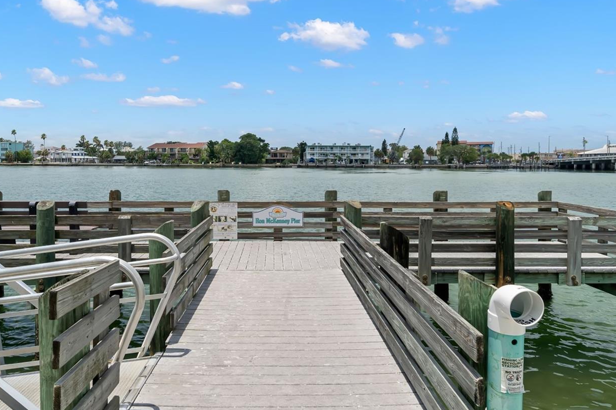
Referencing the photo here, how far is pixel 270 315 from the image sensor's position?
7249 mm

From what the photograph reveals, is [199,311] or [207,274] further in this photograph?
[207,274]

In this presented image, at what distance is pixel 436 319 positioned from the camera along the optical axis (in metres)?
4.43

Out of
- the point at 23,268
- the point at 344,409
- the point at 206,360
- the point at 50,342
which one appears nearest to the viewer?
the point at 50,342

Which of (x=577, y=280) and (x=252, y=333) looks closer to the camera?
(x=252, y=333)

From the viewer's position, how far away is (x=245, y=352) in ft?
19.2

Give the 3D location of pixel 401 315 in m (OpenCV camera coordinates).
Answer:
(1.00, 1.19, 5.79)

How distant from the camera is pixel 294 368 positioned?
5.44 metres

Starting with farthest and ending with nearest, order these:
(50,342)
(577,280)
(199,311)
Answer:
(577,280), (199,311), (50,342)

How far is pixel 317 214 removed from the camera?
45.2ft

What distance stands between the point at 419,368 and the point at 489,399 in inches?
58.2

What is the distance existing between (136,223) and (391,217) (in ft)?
15.4

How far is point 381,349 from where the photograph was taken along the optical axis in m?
6.06

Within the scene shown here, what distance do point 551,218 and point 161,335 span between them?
677cm

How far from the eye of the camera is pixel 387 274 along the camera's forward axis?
21.5 ft

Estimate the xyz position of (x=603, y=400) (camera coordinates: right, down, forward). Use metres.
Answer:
(4.21, 2.80, 7.88)

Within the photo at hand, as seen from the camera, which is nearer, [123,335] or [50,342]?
[50,342]

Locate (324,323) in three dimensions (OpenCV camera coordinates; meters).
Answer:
(0.21, 1.56, 7.03)

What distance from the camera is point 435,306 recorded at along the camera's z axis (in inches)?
170

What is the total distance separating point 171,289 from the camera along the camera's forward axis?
5.57m

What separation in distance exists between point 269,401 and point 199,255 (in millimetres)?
4168

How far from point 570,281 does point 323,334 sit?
4971 mm

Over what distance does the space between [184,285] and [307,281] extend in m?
2.80
